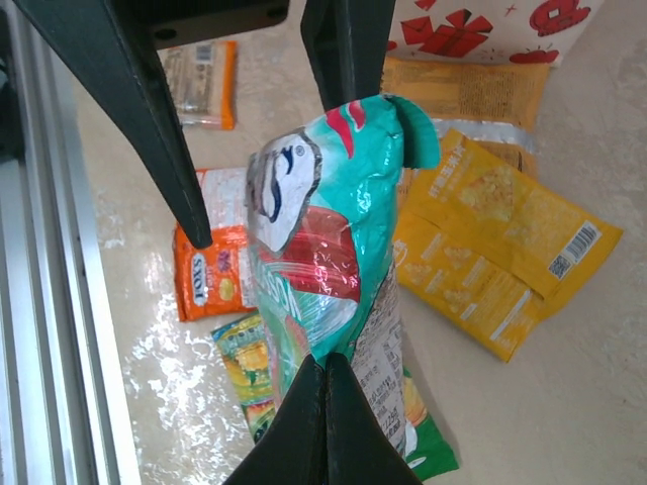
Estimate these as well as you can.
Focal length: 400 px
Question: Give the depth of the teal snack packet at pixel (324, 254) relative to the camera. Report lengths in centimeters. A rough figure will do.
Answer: 9 cm

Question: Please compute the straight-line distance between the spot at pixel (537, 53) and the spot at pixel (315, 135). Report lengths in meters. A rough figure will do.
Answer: 0.36 m

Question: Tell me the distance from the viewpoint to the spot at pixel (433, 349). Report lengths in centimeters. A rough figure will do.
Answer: 32 cm

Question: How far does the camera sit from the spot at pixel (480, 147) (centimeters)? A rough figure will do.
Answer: 32 cm

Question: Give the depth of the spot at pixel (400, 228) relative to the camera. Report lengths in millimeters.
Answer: 324 mm

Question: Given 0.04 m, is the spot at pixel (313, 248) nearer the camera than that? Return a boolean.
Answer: false

